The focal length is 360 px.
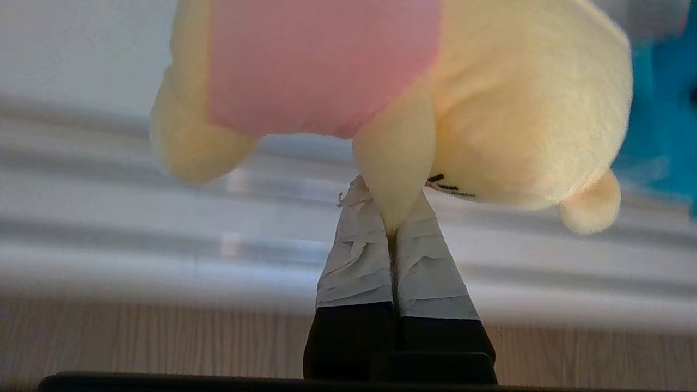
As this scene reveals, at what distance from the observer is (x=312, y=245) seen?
0.234 meters

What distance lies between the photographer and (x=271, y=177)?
23.3cm

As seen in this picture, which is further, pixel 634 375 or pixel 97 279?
pixel 634 375

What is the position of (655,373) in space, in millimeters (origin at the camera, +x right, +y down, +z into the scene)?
(302, 170, 347)

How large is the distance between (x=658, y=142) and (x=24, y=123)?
1.290 feet

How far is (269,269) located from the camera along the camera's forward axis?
0.240 m

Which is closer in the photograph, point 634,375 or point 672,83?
point 672,83

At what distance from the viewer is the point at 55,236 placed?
0.687 feet

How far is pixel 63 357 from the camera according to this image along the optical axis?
23.7 centimetres

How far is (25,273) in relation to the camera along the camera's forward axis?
211mm

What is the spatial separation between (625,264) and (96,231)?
0.377 m

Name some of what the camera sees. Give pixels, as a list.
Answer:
- yellow plush (507, 108)

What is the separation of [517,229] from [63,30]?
1.065 feet

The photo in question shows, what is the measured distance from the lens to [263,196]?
0.232 meters

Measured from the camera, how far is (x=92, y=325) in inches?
9.20

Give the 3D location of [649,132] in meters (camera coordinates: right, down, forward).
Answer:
(0.199, -0.045, 0.233)

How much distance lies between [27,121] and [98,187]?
0.176ft
